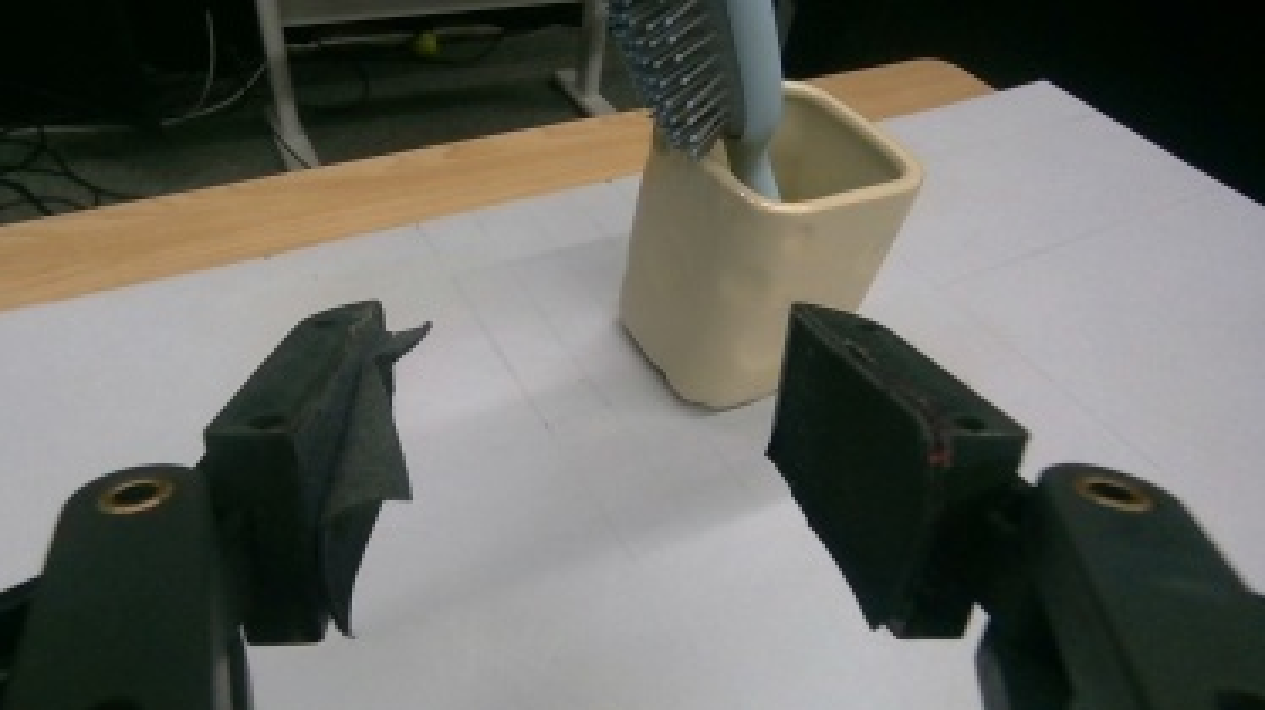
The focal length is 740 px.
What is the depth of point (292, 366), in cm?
9.3
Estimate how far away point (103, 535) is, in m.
0.068
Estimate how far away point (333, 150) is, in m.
1.634
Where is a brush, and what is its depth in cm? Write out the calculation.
Position in the image: (695, 42)
Opposite edges: (644, 99), (779, 99)
Apparent size = 779 − 644 = 135 px
Physical size ≈ 4.4 cm
Depth = focal length × physical size ÷ apparent size = 740 × 4.4 ÷ 135 = 24.1 cm
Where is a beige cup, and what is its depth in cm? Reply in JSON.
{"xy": [735, 255], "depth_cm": 25.7}
